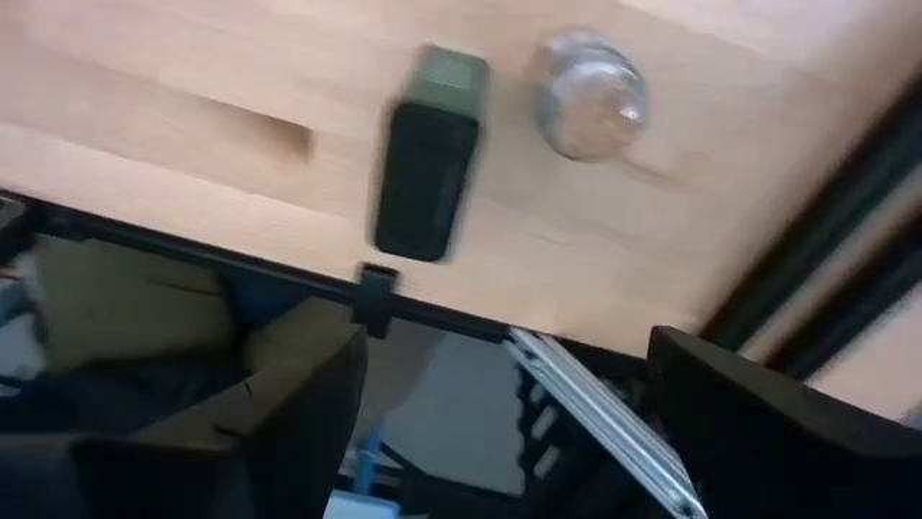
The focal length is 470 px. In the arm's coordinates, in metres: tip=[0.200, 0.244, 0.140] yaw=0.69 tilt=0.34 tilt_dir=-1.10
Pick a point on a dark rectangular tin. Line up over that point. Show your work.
Dark rectangular tin: pixel (430, 172)
Spot straight below the gripper: (510, 106)
Offset right in the picture ≈ -0.026 m
Offset up in the picture ≈ 0.009 m, ignoring height (the point only appears below the landing spot because of the viewpoint)
Picture right, in the arm's axes = (cos(yaw), sin(yaw)) = (cos(0.69), sin(0.69)) = (0.771, 0.637)
Picture up, in the arm's axes = (-sin(yaw), cos(yaw)) = (-0.637, 0.771)
Move = offset right * picture right + offset up * picture up = -0.026 * (0.771, 0.637) + 0.009 * (-0.637, 0.771) = (-0.026, -0.010) m
New position = tip + move = (0.200, 0.244) + (-0.026, -0.010) = (0.174, 0.234) m
Distance to move = sqrt((-0.026)^2 + (-0.010)^2) = 0.028 m
Lined up before moving (within 0.02 m)? 0.028 >= 0.02, so no
